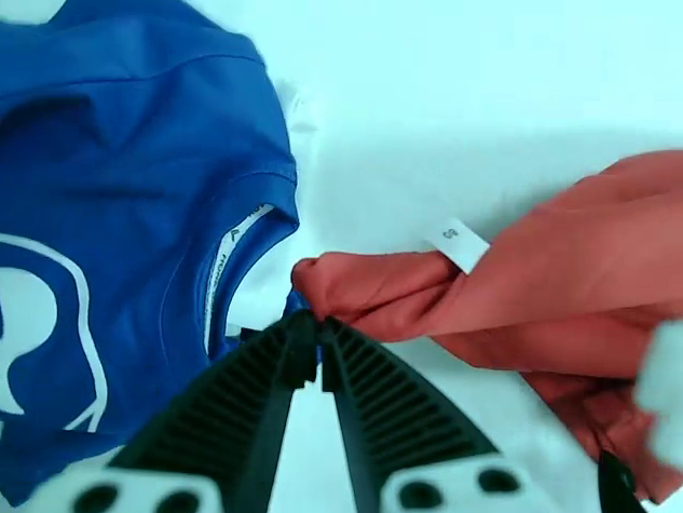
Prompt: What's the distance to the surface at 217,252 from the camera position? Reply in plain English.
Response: About 19.1 cm from the camera.

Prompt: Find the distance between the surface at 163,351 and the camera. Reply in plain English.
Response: Depth: 19.2 cm.

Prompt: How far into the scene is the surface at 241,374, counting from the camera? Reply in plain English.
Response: Roughly 10.4 cm.

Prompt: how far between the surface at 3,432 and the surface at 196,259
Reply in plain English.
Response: Looks like 12.2 cm.

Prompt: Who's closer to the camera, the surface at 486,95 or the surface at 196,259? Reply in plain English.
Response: That would be the surface at 196,259.

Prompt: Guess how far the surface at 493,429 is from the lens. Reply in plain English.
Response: 22.8 cm, roughly.

